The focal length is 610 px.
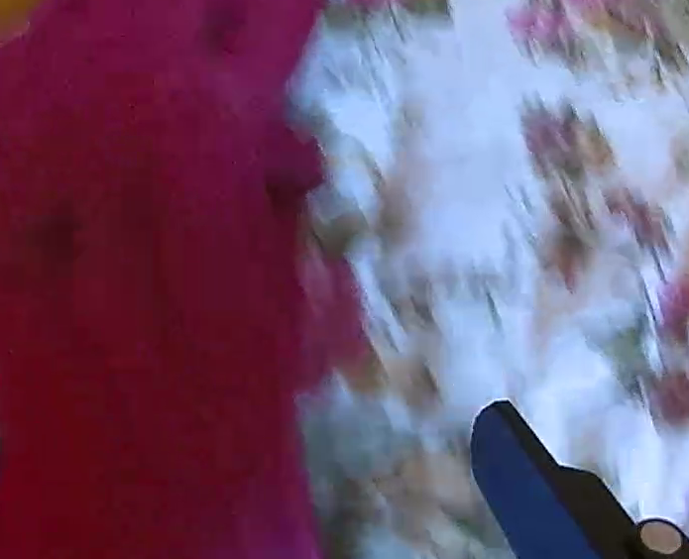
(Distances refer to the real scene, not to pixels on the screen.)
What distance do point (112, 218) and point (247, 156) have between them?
5.5cm

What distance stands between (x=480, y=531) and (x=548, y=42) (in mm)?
193

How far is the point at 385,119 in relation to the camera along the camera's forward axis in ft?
0.76

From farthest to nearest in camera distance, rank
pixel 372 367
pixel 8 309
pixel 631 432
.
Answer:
pixel 8 309
pixel 372 367
pixel 631 432

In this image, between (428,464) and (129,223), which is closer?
(428,464)

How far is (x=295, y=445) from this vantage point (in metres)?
0.16

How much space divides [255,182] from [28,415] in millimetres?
113

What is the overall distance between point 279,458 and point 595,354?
9.4cm

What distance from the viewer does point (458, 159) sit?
215 millimetres

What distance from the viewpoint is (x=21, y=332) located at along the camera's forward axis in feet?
0.66

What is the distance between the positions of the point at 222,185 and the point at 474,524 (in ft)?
0.44

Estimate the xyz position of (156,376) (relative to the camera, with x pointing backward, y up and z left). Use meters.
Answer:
(-0.180, -0.030, 0.057)

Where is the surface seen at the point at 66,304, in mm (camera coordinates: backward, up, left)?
(-202, -10, 98)

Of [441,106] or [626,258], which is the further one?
[441,106]

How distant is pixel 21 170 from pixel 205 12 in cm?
11.1

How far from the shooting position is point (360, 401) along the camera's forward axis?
173mm

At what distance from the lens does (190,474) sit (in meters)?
0.16

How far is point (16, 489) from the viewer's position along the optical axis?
167mm

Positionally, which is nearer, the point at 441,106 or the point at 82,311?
the point at 82,311

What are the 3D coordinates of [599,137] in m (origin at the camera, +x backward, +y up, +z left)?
(-0.207, 0.050, -0.095)

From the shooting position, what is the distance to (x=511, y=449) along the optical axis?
10.1 centimetres

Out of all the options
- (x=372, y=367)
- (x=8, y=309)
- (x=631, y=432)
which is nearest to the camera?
(x=631, y=432)

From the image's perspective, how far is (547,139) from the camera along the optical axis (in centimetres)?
21.1
